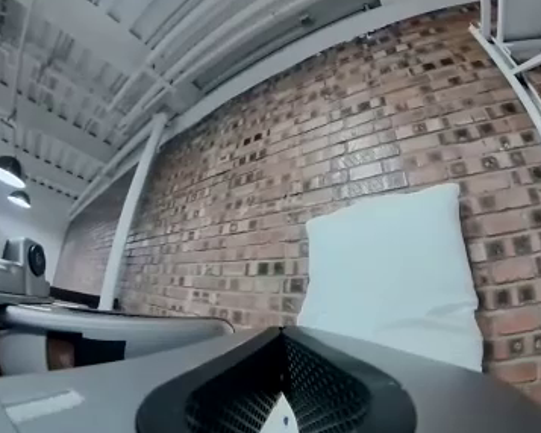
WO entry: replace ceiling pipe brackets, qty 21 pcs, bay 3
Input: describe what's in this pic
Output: A tilted wide-angle view of a room with a brick wall, a plain white cushion propped up on the right, white beams and ceiling pipes overhead, and dark gripper parts at the bottom.
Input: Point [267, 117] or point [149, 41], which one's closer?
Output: Point [267, 117]
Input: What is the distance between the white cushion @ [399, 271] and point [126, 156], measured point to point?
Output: 321cm
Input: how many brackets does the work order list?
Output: It lists 21 pcs.
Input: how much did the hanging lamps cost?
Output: Can't tell from a photo.
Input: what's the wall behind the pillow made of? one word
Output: Brick
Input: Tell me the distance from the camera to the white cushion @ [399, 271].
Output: 39cm
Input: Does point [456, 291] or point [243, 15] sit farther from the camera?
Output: Point [243, 15]
